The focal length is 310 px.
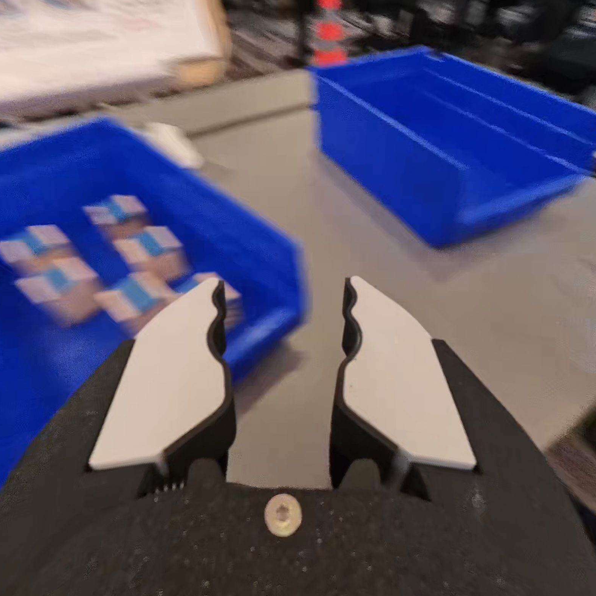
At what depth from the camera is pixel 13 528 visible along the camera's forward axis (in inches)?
1.92

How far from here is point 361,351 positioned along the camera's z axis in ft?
0.29

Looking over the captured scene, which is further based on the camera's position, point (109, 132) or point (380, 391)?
point (109, 132)

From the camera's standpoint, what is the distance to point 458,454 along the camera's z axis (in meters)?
0.06

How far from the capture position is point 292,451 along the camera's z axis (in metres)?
0.22

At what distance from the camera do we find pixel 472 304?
31.1 cm

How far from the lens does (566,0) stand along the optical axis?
1.42m

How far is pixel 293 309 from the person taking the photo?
241 mm

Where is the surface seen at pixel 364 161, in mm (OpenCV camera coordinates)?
(84, -175, 398)

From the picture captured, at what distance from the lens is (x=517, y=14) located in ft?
11.32

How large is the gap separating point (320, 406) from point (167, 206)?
254 millimetres

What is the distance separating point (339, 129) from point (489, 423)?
0.43 meters

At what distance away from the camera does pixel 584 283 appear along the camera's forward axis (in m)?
0.33

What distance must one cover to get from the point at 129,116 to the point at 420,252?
1.825 ft

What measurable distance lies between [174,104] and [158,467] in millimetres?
695

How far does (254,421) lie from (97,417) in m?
0.18

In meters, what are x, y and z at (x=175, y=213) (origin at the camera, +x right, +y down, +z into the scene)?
(-0.130, -0.089, 0.319)

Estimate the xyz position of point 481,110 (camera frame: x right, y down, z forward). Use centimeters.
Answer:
(25.4, -26.1, 43.8)

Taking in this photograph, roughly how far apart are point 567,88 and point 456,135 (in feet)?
6.05

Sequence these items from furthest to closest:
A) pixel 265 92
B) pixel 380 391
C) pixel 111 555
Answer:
pixel 265 92
pixel 380 391
pixel 111 555

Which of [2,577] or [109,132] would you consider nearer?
[2,577]

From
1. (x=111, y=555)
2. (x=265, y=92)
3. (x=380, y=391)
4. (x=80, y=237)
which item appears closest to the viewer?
(x=111, y=555)

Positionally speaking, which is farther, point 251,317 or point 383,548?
point 251,317
